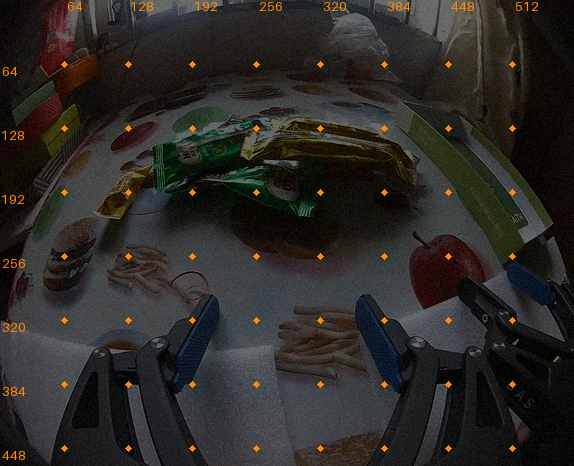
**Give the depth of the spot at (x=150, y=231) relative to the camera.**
15.0 centimeters

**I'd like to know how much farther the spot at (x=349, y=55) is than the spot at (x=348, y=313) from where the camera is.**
25.1 centimeters

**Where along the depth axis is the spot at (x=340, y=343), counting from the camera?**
10.9 centimeters

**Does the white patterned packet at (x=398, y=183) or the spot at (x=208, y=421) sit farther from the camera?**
the white patterned packet at (x=398, y=183)

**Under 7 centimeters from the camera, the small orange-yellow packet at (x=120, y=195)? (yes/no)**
no

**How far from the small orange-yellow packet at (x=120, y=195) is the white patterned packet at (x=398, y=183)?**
23.8 centimeters

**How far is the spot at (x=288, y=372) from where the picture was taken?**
10.1 centimeters

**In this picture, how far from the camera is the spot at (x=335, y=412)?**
8.6 centimeters

